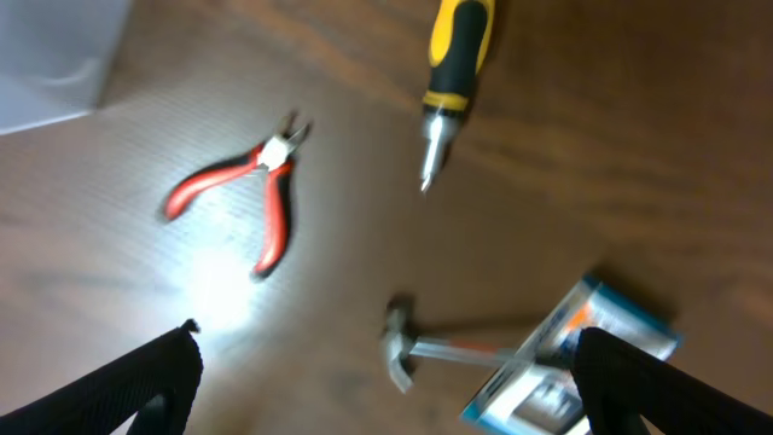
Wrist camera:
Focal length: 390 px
Q1. whats the distance gripper tips -> the screwdriver
Reply in plain English.
A1. Roughly 0.165 m.

